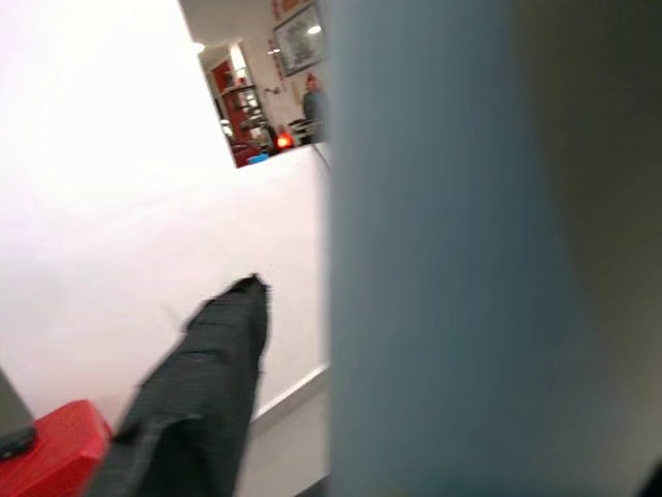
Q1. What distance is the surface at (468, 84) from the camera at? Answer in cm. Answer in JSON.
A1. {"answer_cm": 5.7}

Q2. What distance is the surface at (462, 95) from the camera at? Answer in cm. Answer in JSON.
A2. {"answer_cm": 5.8}

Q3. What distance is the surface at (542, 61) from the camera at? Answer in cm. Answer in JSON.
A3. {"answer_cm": 5.4}

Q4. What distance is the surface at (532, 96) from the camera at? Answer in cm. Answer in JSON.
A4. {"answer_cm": 5.5}

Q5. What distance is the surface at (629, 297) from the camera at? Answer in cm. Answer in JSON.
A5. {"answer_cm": 6.2}

